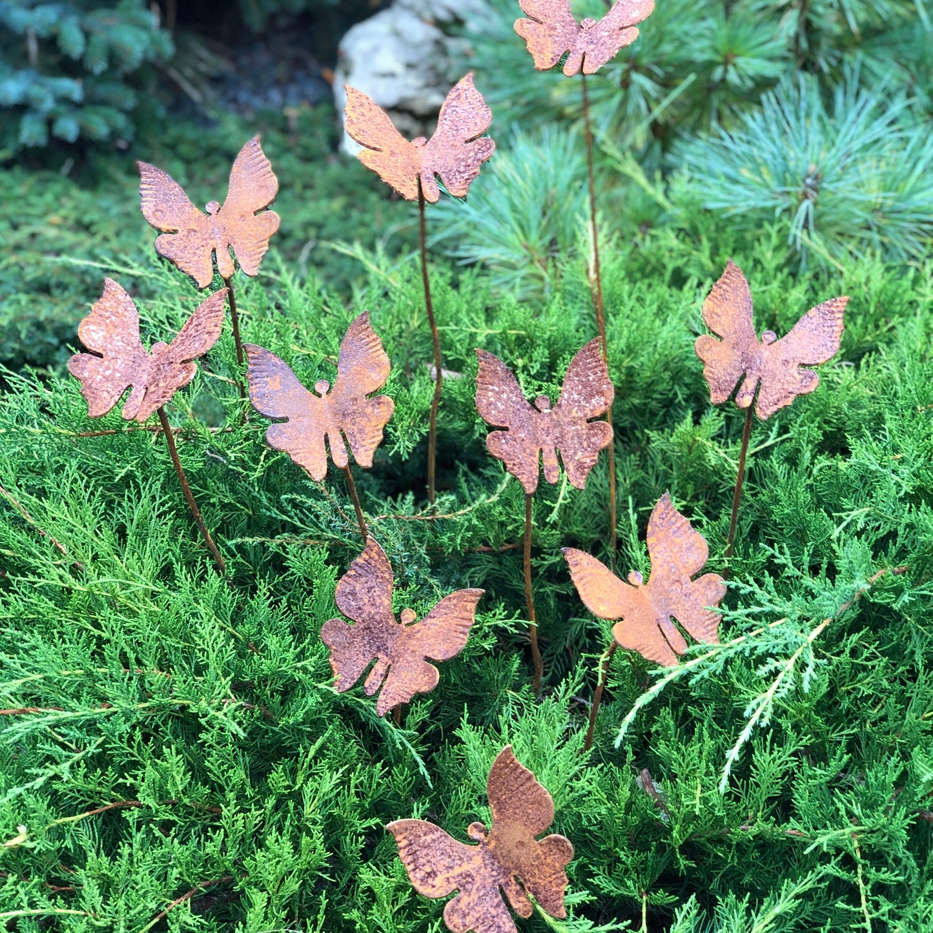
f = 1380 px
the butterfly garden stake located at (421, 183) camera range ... 814 mm
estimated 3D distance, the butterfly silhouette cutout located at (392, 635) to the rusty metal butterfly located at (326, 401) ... 136 mm
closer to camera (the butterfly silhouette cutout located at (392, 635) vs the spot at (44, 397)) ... The butterfly silhouette cutout located at (392, 635)
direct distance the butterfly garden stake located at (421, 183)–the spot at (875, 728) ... 414 mm
